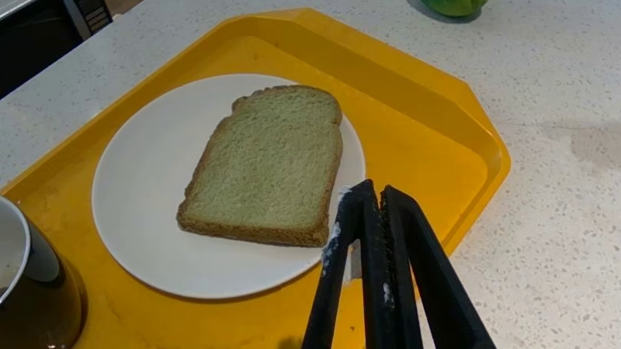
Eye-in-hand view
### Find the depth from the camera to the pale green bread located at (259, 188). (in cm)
35.5 cm

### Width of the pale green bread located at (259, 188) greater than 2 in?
yes

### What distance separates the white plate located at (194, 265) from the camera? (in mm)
344 mm

